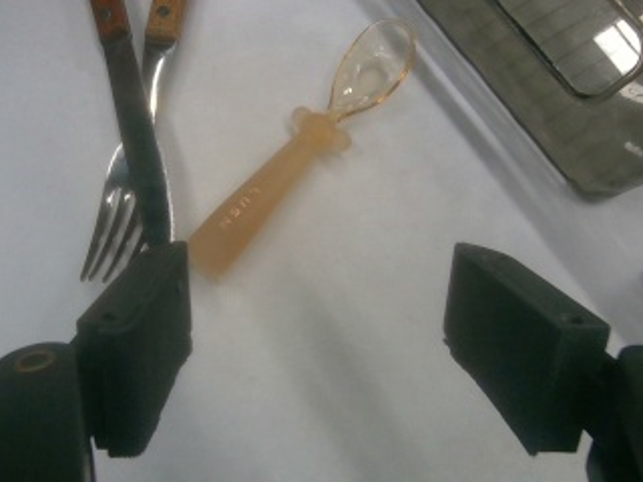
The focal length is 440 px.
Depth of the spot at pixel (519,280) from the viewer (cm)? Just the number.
8.4
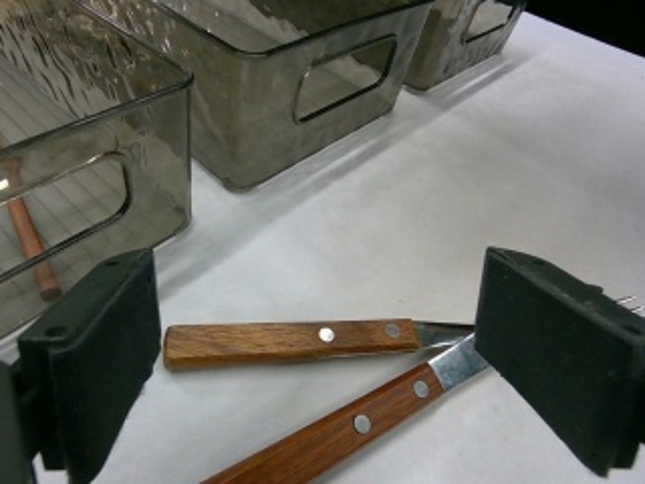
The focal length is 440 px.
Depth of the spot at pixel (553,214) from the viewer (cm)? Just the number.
27.0
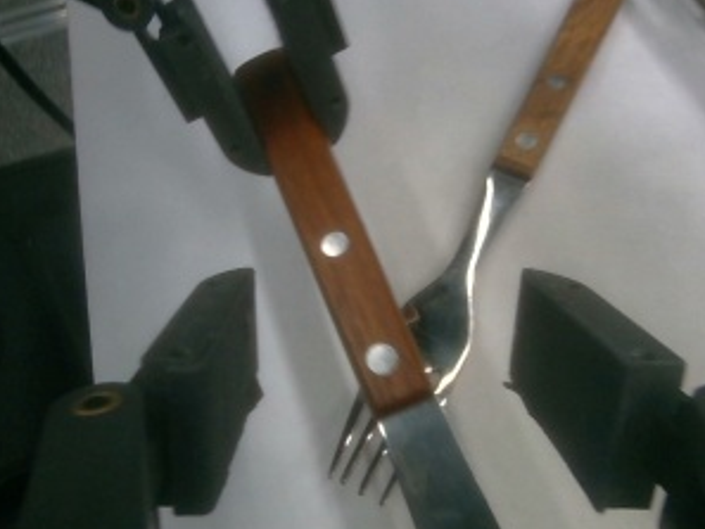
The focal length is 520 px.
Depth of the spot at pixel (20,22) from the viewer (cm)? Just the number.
106.1
